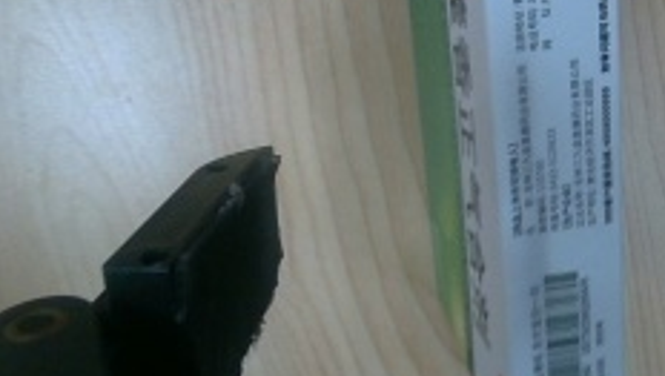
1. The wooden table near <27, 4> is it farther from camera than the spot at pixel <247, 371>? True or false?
False
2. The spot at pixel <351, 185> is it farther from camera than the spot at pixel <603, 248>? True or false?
True
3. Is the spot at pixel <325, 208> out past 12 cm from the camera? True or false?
True
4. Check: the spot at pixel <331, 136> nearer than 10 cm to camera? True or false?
False
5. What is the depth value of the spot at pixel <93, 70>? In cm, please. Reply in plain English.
I'd estimate 21.3 cm.
